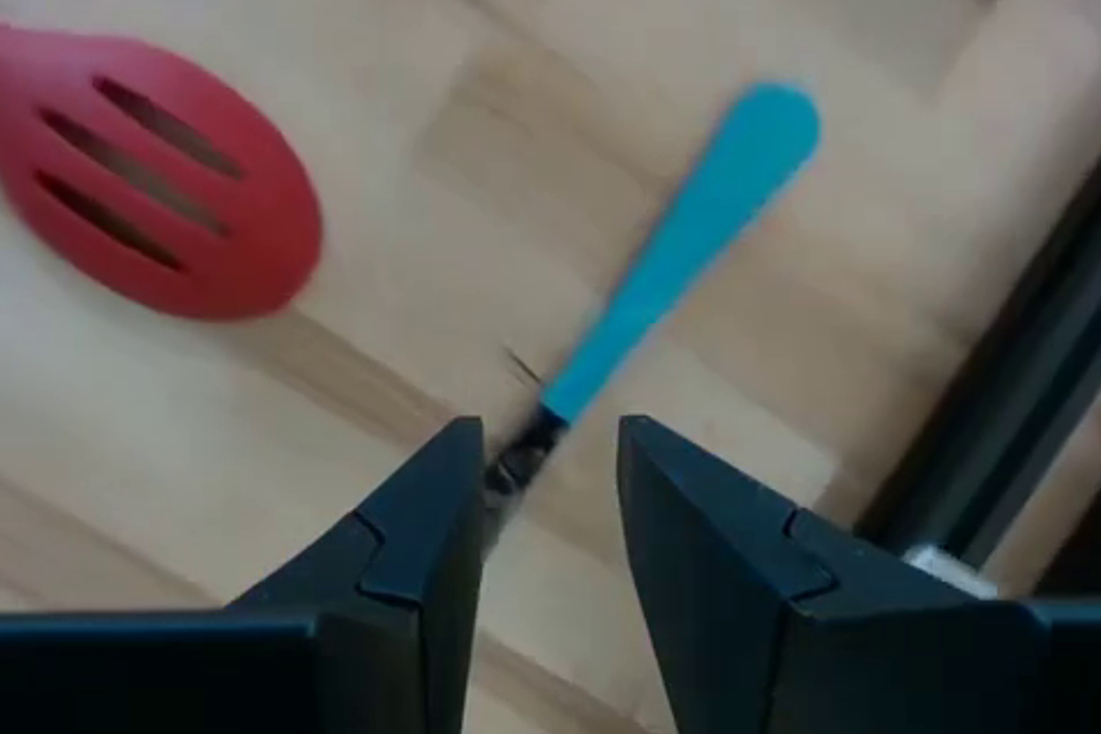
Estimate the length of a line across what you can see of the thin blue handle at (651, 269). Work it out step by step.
Real size: about 9.8 cm
Edges: (545, 391), (803, 96)
Size in the image = sqrt((803 - 545)^2 + (391 - 96)^2) = 392 px
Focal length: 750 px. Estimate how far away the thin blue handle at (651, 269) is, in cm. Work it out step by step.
Depth = focal length * real size / size in the image = 750 * 9.8 / 392 = 18.8 cm
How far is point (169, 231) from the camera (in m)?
0.167
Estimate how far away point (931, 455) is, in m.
0.187
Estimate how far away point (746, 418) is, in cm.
19.3
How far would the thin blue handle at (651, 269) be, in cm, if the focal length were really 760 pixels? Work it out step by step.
Depth = focal length * real size / size in the image = 760 * 9.8 / 392 = 19.0 cm
